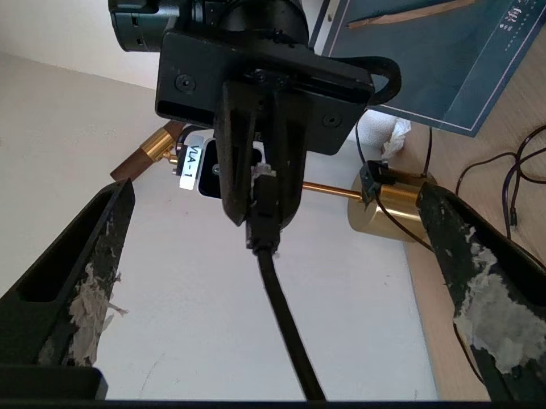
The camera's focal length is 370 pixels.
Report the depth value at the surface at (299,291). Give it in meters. ~0.576m
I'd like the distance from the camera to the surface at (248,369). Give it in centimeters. ~48.2cm
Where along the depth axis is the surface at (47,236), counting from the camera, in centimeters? ~52.7cm
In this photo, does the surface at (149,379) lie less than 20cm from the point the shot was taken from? nope
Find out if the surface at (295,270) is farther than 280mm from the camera yep
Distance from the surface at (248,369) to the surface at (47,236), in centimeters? ~35.3cm
